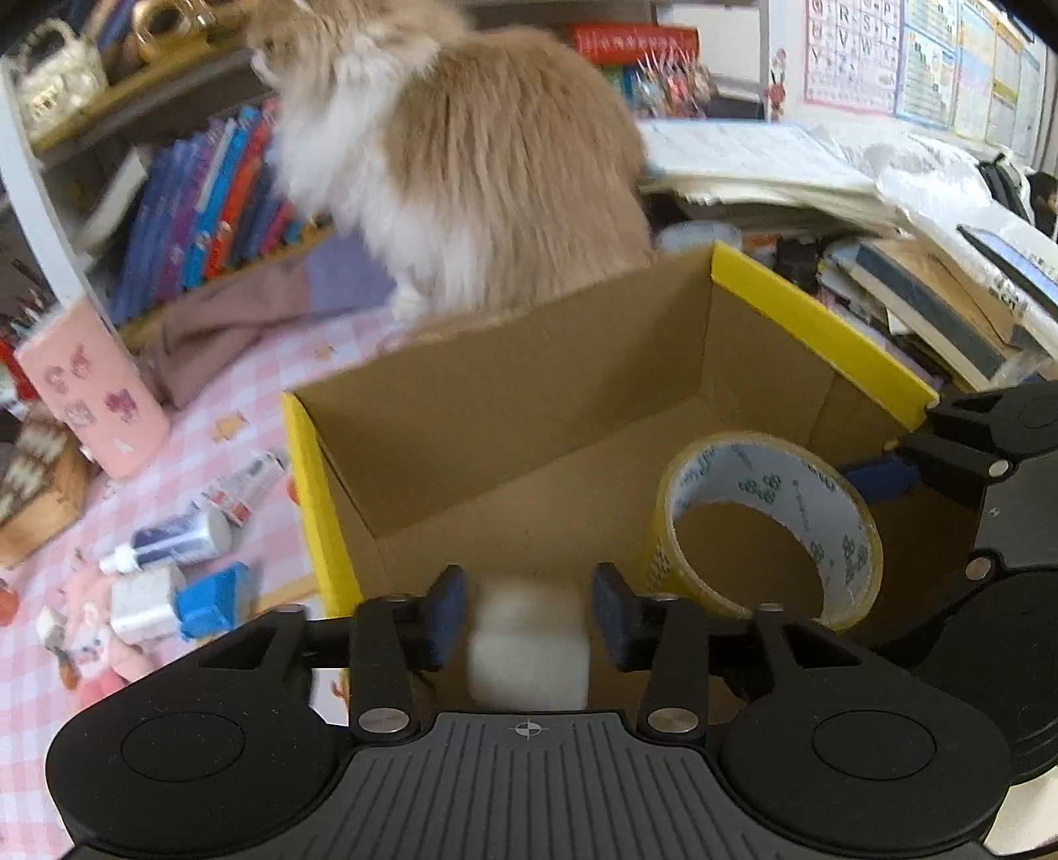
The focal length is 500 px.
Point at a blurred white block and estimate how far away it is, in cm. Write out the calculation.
Position in the image: (528, 645)
Opposite edges: (467, 644), (590, 644)
Size in pixels = 590 - 467 = 123 px
Real size ~ 6.2 cm
Distance = focal length * real size / size in pixels = 500 * 6.2 / 123 = 25.2 cm
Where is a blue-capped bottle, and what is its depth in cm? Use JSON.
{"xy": [172, 540], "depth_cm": 25.8}
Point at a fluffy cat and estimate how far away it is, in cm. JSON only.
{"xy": [496, 166], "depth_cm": 30.0}
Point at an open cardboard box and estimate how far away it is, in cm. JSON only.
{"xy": [820, 338], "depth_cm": 20.6}
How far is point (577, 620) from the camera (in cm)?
24.2
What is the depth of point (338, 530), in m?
0.17
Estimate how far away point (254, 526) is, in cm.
29.8
